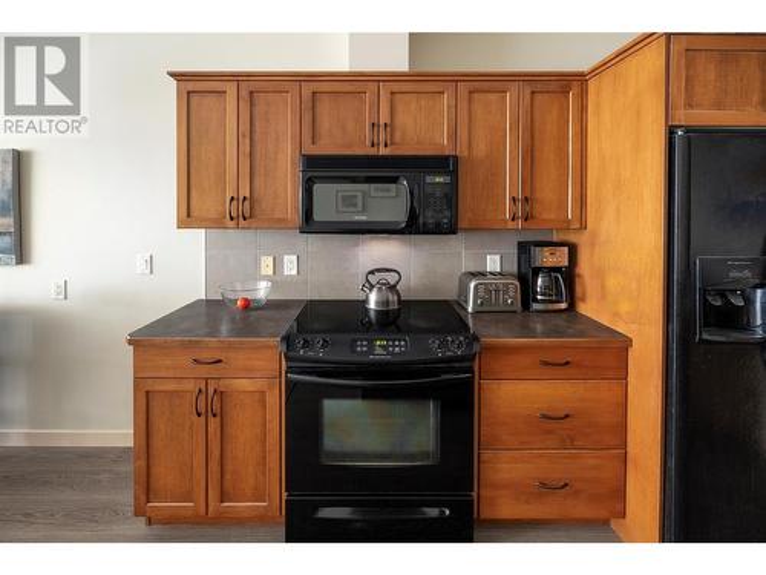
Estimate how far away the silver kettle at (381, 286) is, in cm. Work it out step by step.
Edge pixels: (381, 266), (381, 310)
Actual size: about 18.3 cm
Size in the image = 310 - 266 = 44 px
Focal length: about 590 px
Depth = focal length * actual size / size in the image = 590 * 18.3 / 44 = 245.4 cm
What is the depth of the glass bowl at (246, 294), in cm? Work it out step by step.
Edge pixels: (220, 292), (272, 286)
Actual size: about 25.3 cm
Size in the image = sqrt((272 - 220)^2 + (292 - 286)^2) = 52 px
Depth = focal length * actual size / size in the image = 590 * 25.3 / 52 = 287.1 cm
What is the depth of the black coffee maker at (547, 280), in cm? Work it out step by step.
Edge pixels: (544, 240), (544, 312)
Actual size: about 33.7 cm
Size in the image = 312 - 240 = 72 px
Depth = focal length * actual size / size in the image = 590 * 33.7 / 72 = 276.2 cm
